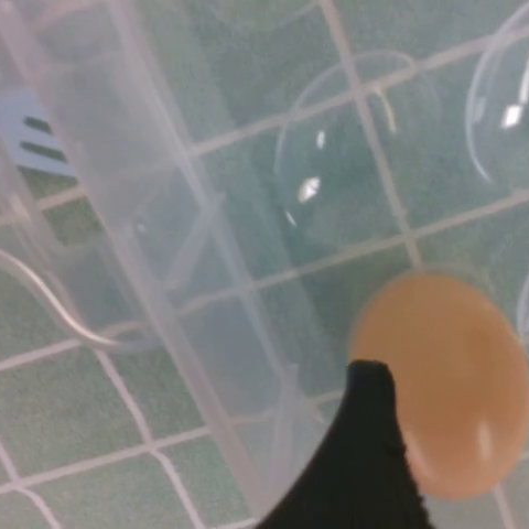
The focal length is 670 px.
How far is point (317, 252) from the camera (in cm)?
17.4
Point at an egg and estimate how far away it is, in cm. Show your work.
Pixel: (450, 347)
Edge pixels: (397, 279), (503, 477)
Size in the image = √((503 - 397)² + (477 - 279)²) = 225 px
Real size ≈ 5.2 cm
Distance from the camera = focal length · real size / size in the image = 670 · 5.2 / 225 = 15.5 cm
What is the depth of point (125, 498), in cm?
21.4
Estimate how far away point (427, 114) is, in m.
0.158
